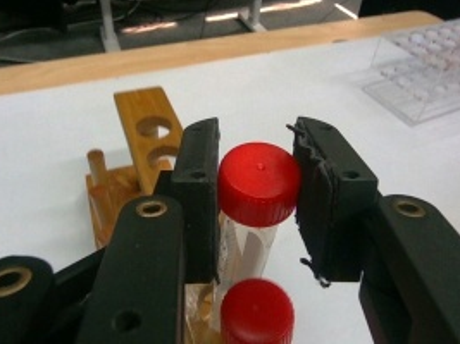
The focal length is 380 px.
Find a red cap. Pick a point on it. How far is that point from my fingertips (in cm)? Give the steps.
Where the fingertips would meet: at (254, 163), depth: about 11.4 cm
Red cap: at (259, 181), depth: about 8.7 cm
Forward = object depth - fingertip depth = 8.7 - 11.4 = -2.7 cm
Right of the fingertips: about -0.1 cm
Down from the fingertips: about 0.3 cm
Total distance = sqrt(forward^2 + right^2 + down^2) = sqrt((-2.7)^2 + (-0.1)^2 + 0.3^2) = 2.7 cm
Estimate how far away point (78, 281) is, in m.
0.068
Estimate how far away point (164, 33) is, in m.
1.890
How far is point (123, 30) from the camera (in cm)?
187.9
